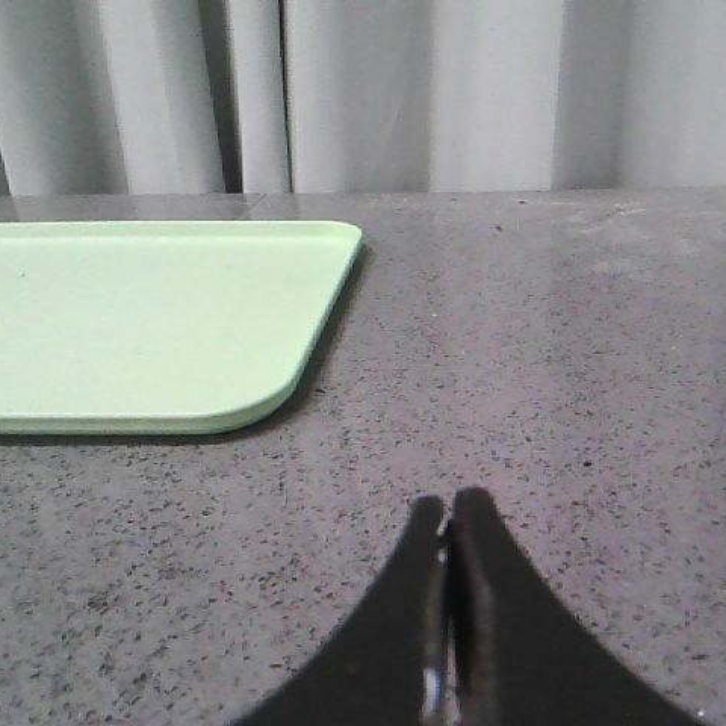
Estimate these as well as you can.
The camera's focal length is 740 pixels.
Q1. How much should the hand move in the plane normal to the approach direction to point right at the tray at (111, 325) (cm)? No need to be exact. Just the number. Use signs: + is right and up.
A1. -18, -6

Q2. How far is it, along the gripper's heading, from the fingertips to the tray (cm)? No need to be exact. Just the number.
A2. 27

